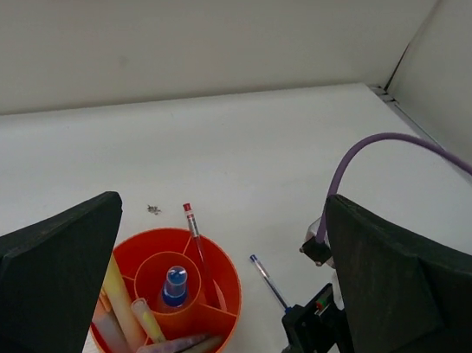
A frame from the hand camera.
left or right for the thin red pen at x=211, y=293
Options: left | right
left
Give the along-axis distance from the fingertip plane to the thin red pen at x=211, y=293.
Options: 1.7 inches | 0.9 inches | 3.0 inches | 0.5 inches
1.7 inches
